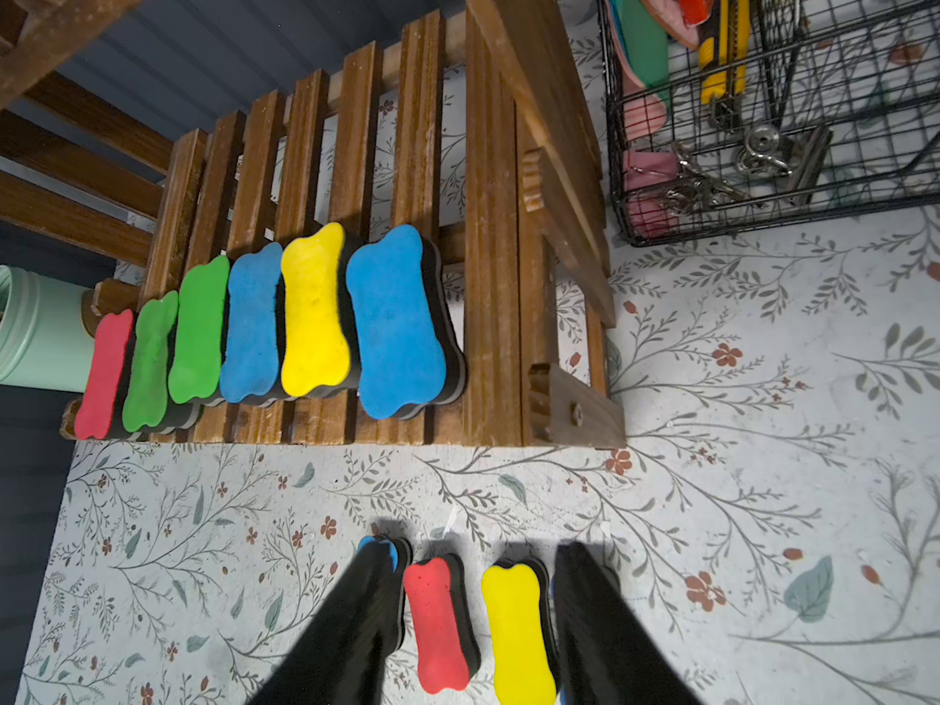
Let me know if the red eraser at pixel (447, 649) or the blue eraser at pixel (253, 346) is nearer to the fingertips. the blue eraser
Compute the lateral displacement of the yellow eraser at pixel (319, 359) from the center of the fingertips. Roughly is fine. 3 inches to the left
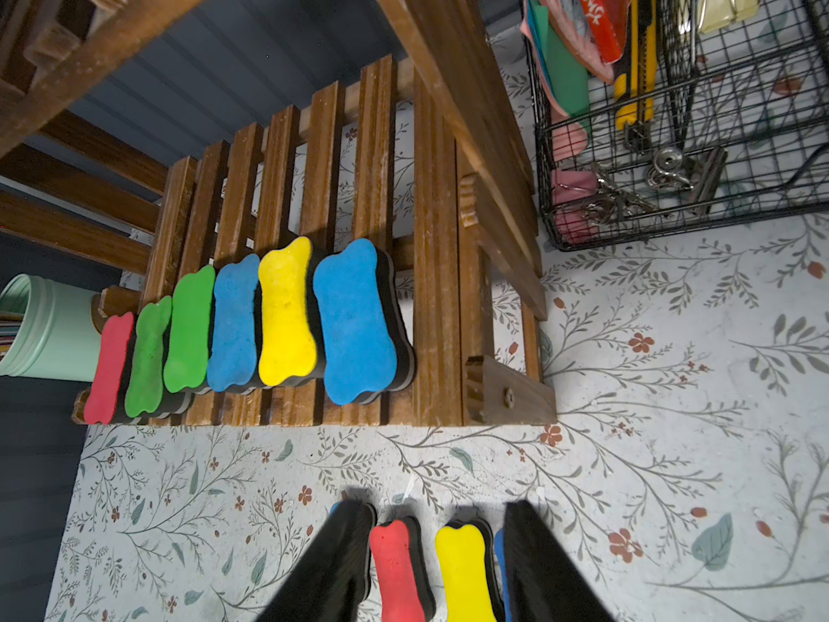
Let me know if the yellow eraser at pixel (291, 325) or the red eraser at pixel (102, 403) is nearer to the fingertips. the yellow eraser
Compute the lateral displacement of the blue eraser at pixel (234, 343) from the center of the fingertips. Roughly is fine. 4 inches to the left
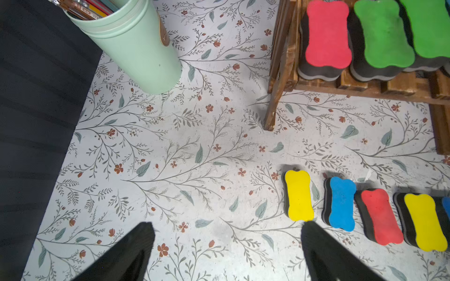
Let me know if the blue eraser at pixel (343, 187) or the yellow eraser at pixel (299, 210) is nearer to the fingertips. the yellow eraser
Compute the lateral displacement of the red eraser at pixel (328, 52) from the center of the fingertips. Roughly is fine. 3 inches to the right
